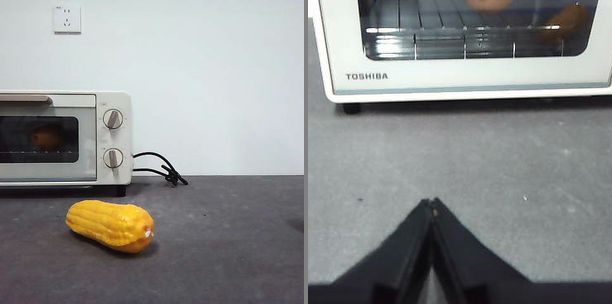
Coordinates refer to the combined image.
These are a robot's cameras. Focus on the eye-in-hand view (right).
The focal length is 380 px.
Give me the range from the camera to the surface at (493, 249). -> 27 cm.
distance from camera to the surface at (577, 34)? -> 38 cm.
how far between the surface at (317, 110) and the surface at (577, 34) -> 29 cm.
